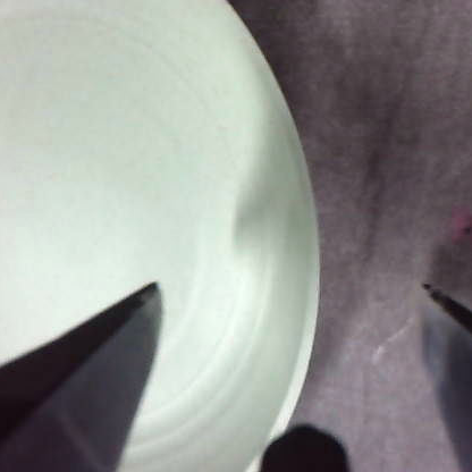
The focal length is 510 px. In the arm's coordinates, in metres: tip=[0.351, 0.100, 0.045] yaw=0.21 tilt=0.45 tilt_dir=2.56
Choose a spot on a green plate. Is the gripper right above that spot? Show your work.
Green plate: at (72, 154)
Where the gripper would land: (335, 289)
Gap right in the picture ≈ -0.092 m
Gap up in the picture ≈ 0.040 m
Picture right, in the arm's axes = (cos(yaw), sin(yaw)) = (cos(0.21), sin(0.21)) = (0.978, 0.208)
Picture up, in the arm's axes = (-sin(yaw), cos(yaw)) = (-0.208, 0.978)
Move = gap right * picture right + gap up * picture up = -0.092 * (0.978, 0.208) + 0.040 * (-0.208, 0.978) = (-0.098, 0.020) m
New position = tip + move = (0.351, 0.100) + (-0.098, 0.020) = (0.253, 0.120) m
Distance to move = sqrt((-0.098)^2 + 0.020^2) = 0.100 m
Lined up (within 0.02 m)? 0.100 >= 0.02, so no
